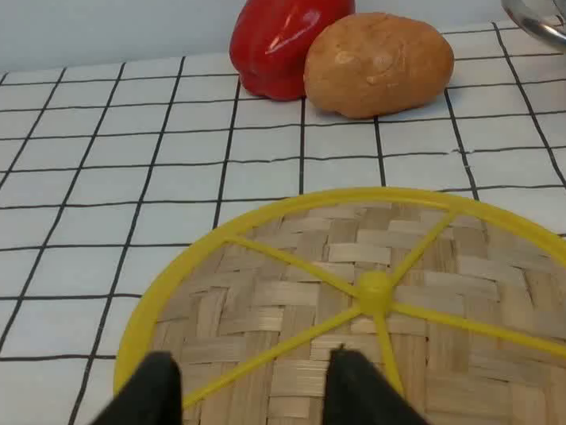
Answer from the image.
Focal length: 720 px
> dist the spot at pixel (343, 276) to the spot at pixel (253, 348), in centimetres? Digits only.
5.2
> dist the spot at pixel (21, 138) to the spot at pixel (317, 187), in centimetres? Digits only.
21.1
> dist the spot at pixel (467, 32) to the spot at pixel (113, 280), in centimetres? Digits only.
33.5
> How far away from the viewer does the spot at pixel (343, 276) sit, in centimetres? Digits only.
30.8
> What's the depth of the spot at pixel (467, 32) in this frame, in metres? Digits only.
0.547
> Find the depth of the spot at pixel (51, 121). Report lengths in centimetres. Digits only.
49.2
